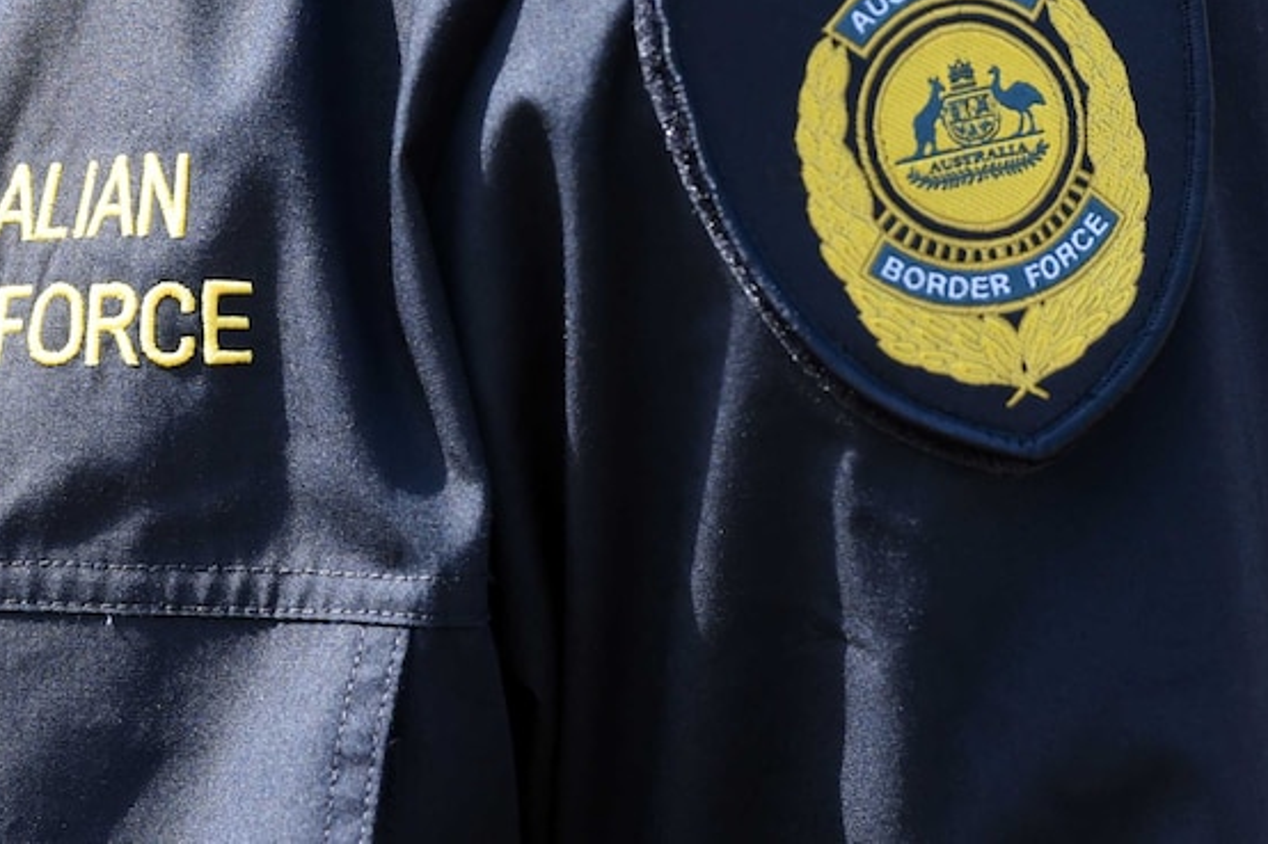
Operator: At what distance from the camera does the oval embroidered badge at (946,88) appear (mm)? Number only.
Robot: 456
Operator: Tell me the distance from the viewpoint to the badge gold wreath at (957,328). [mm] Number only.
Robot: 453
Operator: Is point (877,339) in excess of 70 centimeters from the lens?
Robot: no
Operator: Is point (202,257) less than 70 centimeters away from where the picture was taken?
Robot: yes
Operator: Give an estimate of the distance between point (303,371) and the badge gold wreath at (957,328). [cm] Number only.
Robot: 10.0
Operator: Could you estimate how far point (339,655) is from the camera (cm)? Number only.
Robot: 46.8
